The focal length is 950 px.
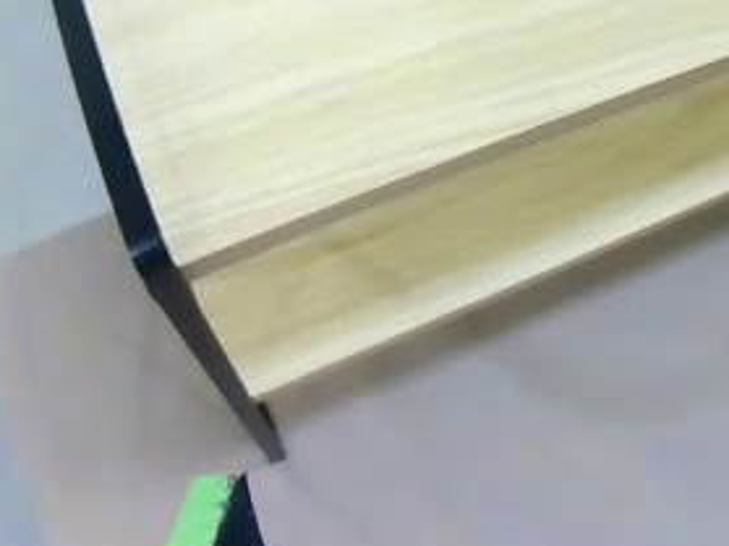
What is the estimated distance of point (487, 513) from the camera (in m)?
0.591

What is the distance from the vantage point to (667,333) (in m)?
0.627

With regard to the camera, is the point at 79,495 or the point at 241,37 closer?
the point at 241,37

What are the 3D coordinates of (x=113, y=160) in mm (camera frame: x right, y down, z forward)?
(-76, -33, 279)

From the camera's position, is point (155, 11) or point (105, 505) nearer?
point (155, 11)

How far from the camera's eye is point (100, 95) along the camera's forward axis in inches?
11.23

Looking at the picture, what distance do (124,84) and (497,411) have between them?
381 mm

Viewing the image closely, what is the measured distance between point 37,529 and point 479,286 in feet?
3.694

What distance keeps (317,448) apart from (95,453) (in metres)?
0.148

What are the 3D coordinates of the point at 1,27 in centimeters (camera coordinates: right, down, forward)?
(-70.8, -45.7, 169.3)

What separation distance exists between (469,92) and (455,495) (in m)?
0.355

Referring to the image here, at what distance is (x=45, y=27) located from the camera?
5.540 feet

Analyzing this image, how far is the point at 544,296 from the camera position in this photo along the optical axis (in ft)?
2.089

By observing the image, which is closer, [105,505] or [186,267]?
[186,267]

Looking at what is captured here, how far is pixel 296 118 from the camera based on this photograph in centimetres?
30.0

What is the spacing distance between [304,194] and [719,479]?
0.426 m

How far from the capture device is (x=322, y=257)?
18.71 inches

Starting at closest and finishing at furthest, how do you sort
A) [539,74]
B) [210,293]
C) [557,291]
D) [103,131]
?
[103,131] → [539,74] → [210,293] → [557,291]

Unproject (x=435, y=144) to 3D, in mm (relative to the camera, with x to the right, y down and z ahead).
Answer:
(22, -40, 297)

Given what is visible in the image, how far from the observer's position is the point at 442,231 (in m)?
0.480

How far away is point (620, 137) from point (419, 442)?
237 mm

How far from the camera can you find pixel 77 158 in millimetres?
1592

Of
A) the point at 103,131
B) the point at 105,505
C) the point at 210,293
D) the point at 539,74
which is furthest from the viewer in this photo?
the point at 105,505
